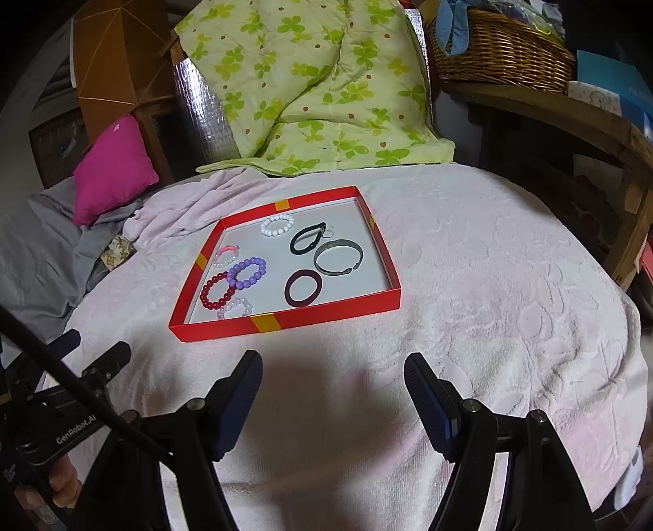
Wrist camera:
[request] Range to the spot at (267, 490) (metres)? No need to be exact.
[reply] Estimated at 0.14 m.
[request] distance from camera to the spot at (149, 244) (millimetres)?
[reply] Estimated at 551 mm.
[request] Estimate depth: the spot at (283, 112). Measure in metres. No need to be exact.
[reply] Looks like 0.70 m.
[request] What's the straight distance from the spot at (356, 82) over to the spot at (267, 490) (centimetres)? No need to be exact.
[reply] Somewhere around 101 cm.
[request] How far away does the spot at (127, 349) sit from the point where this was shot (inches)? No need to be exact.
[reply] It's about 6 in away.
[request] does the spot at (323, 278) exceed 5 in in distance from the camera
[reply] Yep
